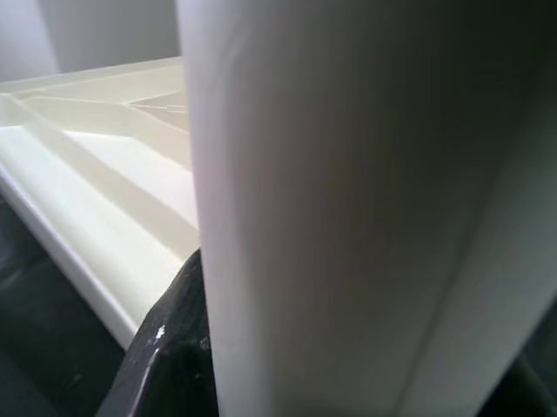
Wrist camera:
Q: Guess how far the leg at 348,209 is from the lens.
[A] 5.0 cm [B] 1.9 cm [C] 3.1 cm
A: [A] 5.0 cm
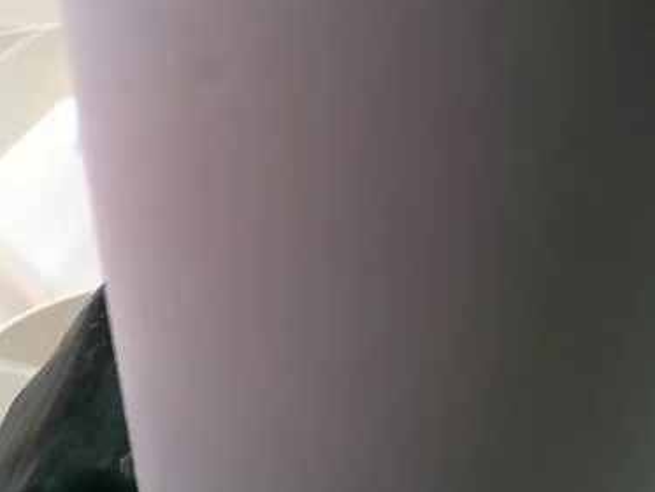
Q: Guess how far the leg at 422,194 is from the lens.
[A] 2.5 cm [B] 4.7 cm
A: [B] 4.7 cm
